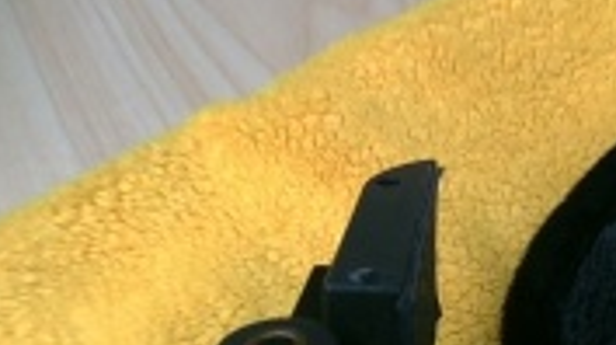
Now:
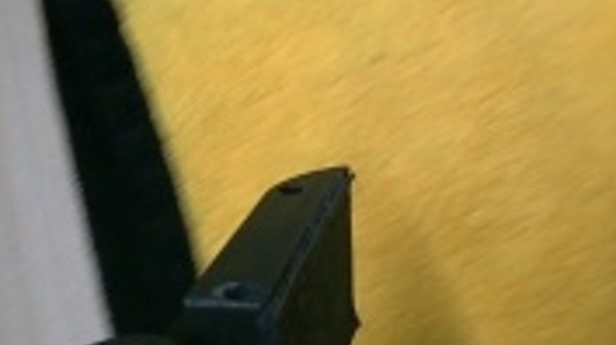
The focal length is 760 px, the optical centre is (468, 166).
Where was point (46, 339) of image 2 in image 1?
out of view
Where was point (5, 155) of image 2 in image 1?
out of view
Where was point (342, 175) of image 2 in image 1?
on the gripper
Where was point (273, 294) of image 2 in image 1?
on the gripper
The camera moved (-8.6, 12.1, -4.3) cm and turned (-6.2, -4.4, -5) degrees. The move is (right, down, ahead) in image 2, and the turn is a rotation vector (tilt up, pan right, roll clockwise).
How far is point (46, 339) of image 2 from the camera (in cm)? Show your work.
Match in image 1: out of view, so can't triangulate
Depth ≈ 12.8 cm
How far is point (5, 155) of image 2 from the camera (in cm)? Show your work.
Match in image 1: out of view, so can't triangulate
Depth ≈ 14.5 cm
